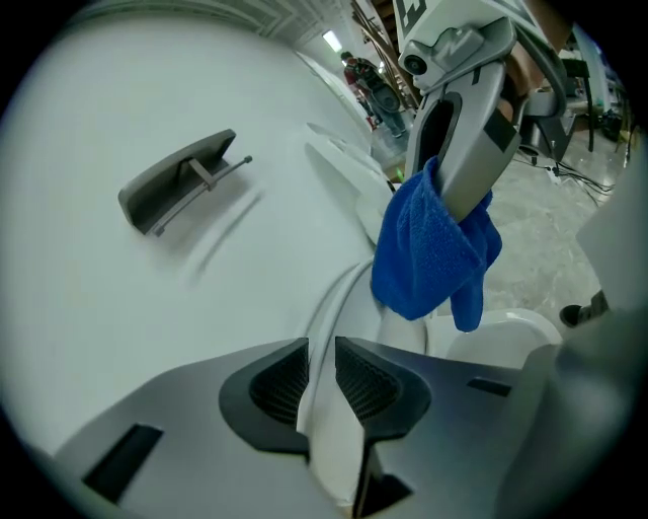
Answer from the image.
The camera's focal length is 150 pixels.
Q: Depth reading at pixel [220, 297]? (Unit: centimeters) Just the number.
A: 28.3
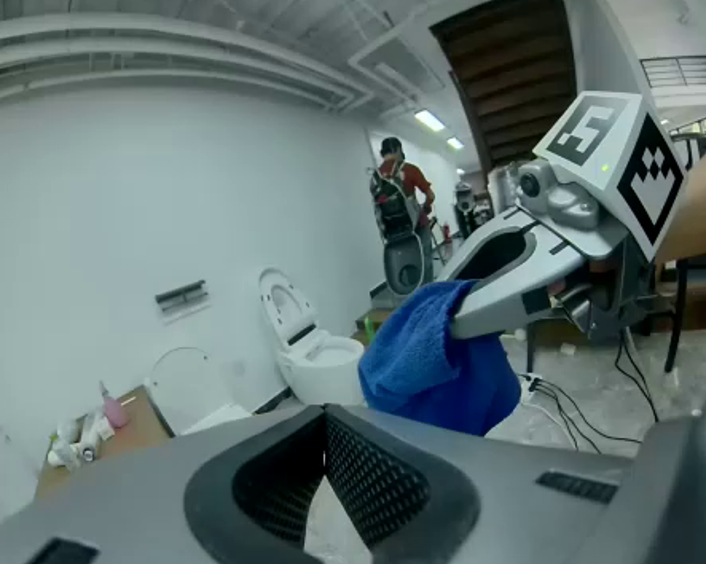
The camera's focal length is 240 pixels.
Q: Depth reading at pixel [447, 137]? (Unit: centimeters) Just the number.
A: 477.3
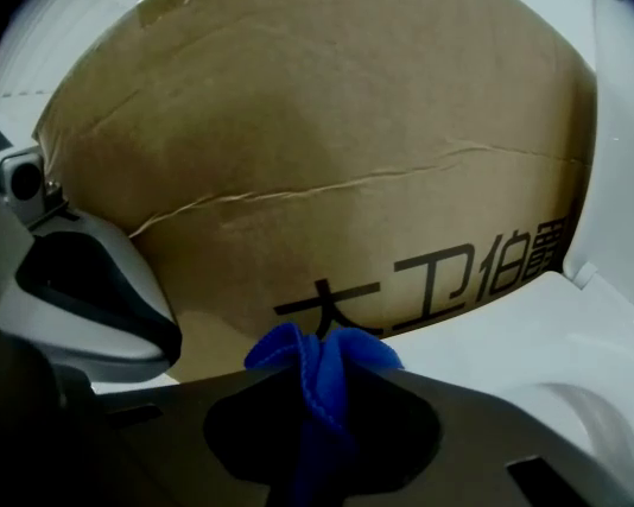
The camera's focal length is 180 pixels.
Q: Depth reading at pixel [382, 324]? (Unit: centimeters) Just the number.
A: 14.2
